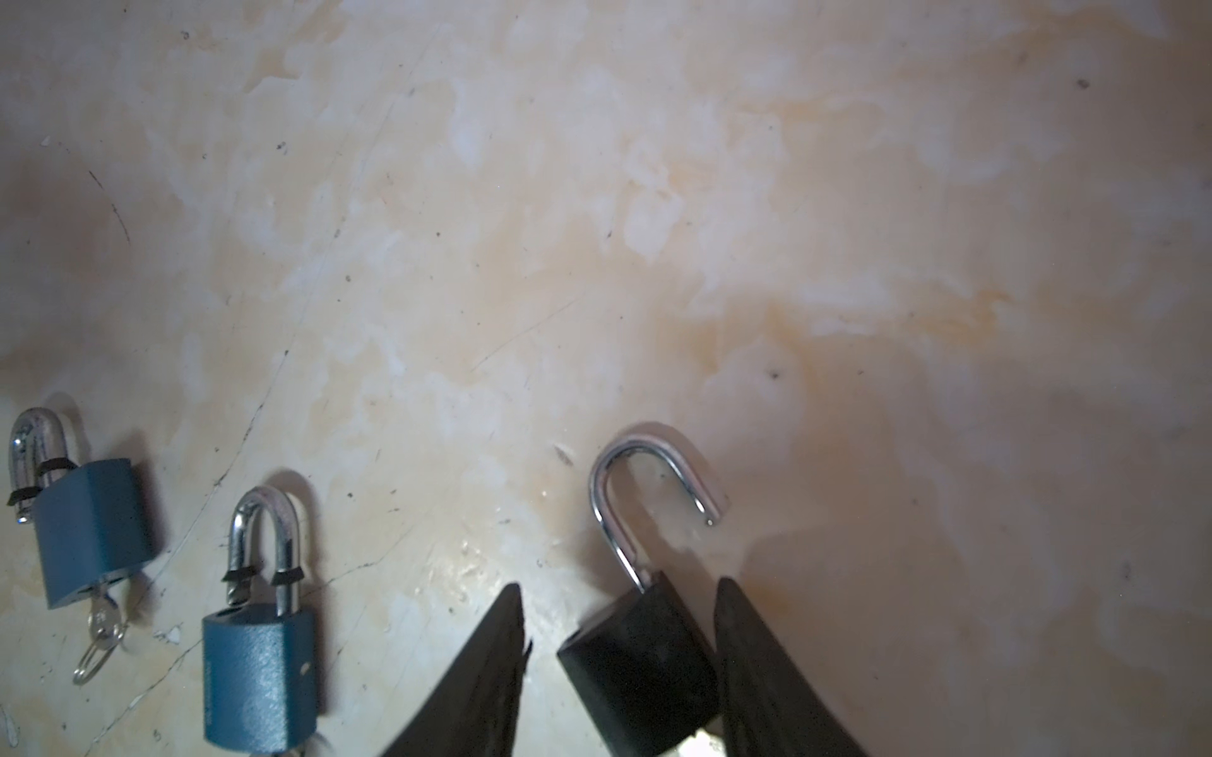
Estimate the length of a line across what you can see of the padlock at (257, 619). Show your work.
Physical size ≈ 3.5 cm
Edge pixels: (202, 620), (314, 618)
Size in the image = √((314 - 202)² + (620 - 618)²) = 112 px
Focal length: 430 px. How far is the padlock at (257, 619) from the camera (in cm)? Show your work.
Distance from the camera = focal length · physical size / size in the image = 430 · 3.5 / 112 = 13.4 cm
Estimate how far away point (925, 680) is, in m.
0.089
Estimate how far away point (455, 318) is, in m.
0.127
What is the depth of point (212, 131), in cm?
16.4
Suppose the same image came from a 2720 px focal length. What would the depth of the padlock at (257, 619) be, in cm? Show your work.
Distance from the camera = focal length · physical size / size in the image = 2720 · 3.5 / 112 = 85.0 cm
